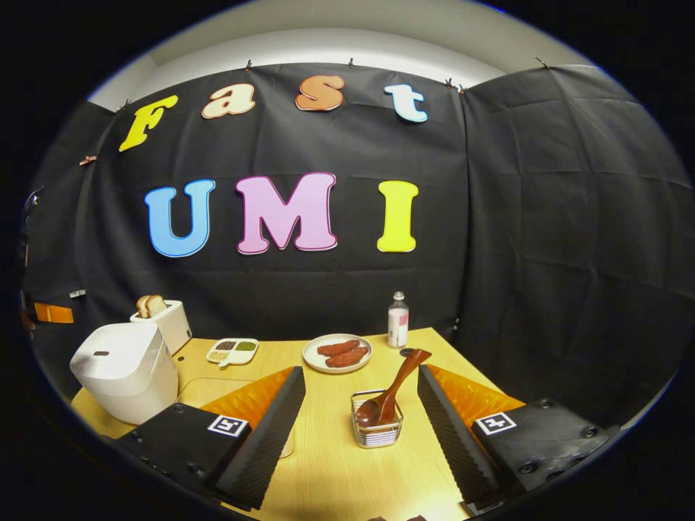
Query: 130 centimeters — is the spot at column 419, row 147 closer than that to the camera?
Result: Yes
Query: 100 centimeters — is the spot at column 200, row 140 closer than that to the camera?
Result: Yes
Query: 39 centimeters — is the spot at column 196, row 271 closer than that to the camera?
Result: No
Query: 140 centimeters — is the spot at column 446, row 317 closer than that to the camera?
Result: Yes
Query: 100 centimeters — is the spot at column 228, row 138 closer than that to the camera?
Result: Yes
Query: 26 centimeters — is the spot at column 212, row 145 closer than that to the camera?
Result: No
